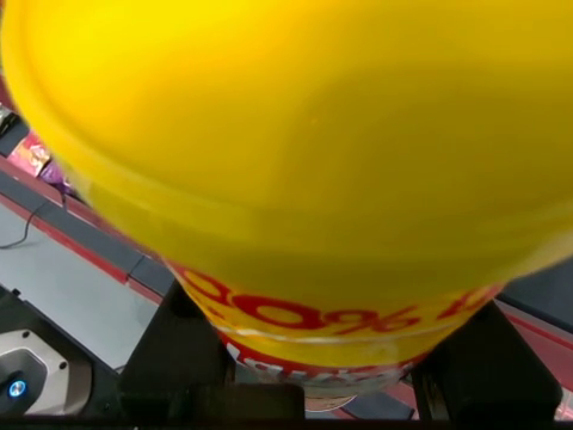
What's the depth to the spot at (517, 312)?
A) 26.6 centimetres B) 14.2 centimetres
A
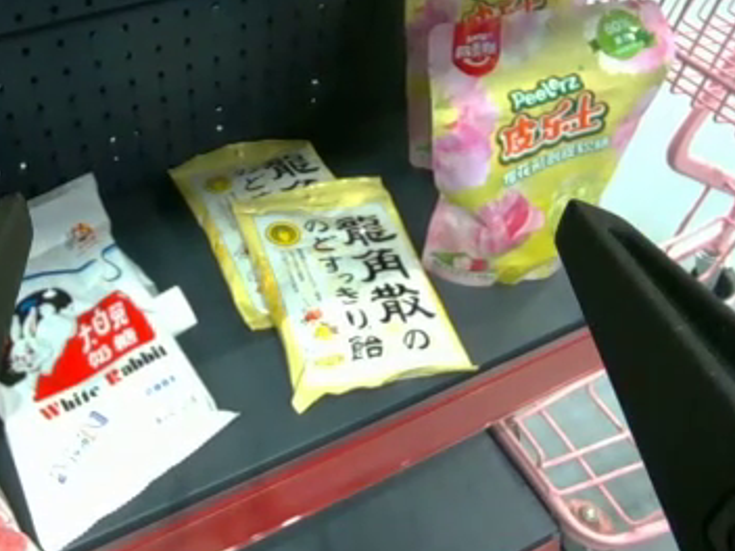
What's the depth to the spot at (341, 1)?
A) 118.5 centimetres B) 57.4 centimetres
B
